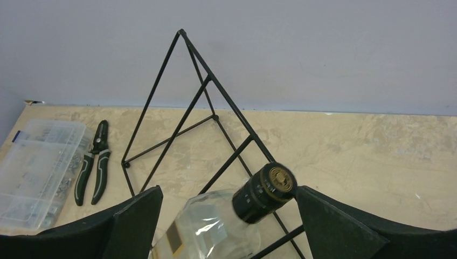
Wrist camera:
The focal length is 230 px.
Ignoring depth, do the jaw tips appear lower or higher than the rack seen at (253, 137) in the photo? lower
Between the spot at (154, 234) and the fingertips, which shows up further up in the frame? the fingertips
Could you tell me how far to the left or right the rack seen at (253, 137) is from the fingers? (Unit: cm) right: 2.1 cm
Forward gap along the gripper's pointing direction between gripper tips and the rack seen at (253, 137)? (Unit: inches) approx. 2.5 in
